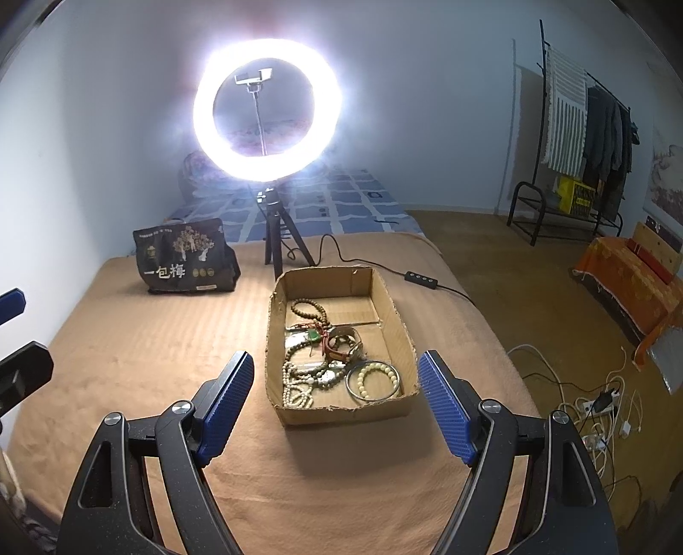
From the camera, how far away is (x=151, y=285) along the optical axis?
49.0 centimetres

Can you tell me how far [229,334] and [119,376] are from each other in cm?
22.6

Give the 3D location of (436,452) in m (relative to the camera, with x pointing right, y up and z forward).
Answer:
(0.119, -0.200, 0.249)

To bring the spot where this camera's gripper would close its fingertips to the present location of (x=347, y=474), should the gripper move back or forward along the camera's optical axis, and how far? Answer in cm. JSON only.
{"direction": "forward", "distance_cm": 10.6}

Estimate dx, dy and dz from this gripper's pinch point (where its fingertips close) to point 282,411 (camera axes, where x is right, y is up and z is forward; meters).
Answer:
(-0.056, -0.096, 0.117)

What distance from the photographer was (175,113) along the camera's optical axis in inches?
35.38

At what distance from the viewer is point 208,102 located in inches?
13.38

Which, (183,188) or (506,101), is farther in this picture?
(506,101)

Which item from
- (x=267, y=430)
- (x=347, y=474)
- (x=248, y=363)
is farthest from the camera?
(x=267, y=430)

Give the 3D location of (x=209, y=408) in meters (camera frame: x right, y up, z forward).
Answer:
(-0.041, -0.041, 0.072)

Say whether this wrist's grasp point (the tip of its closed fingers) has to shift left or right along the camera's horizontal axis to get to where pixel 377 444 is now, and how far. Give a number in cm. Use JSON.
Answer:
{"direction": "right", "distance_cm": 4.7}

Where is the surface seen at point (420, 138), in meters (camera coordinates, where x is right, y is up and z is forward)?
(0.572, 0.980, 1.518)

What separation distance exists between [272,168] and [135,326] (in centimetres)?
41.2

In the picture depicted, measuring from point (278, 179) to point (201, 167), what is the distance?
0.890 metres

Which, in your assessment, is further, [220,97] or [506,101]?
[506,101]

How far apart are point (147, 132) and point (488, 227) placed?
2065 millimetres

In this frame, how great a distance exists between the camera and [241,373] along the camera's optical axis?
10.0cm

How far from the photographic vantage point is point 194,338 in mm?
402

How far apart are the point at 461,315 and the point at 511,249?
4.235 ft

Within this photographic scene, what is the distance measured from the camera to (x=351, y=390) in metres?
0.321

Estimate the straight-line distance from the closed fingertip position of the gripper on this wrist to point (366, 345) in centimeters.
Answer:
27.1

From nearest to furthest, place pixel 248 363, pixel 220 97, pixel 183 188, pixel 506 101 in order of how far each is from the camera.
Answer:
1. pixel 248 363
2. pixel 220 97
3. pixel 183 188
4. pixel 506 101

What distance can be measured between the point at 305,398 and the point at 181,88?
1.474m

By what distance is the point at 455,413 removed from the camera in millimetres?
71

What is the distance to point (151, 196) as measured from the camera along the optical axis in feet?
2.779

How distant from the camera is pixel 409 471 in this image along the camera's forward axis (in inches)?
9.23

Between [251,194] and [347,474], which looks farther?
[251,194]
